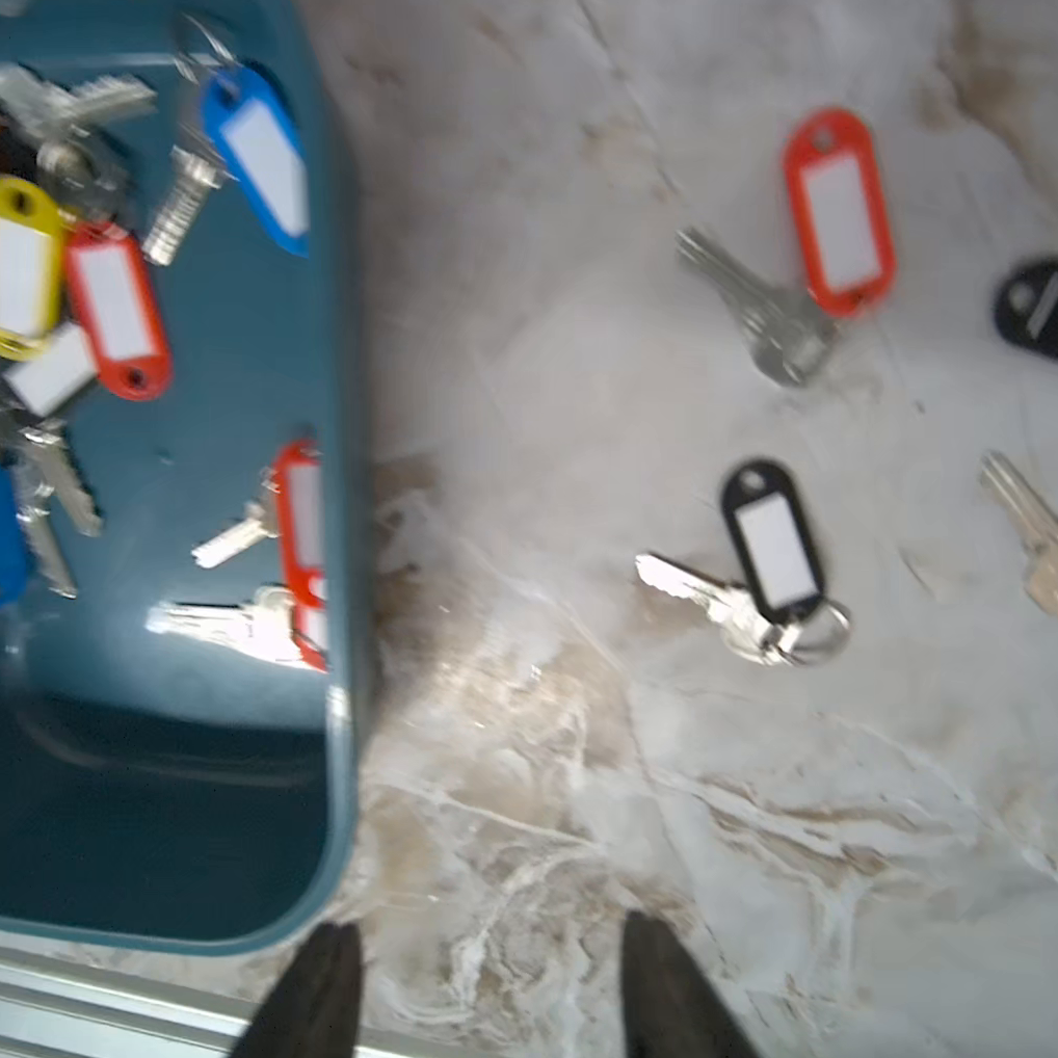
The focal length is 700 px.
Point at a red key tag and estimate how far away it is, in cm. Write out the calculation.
Location: (830, 153)
Endpoints: (794, 221), (883, 203)
Size in pixels = √((883 - 794)² + (221 - 203)²) = 91 px
Real size ≈ 2.3 cm
Depth = focal length · real size / size in pixels = 700 · 2.3 / 91 = 17.7 cm
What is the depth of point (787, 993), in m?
0.257
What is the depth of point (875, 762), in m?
0.229
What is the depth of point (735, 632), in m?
0.223
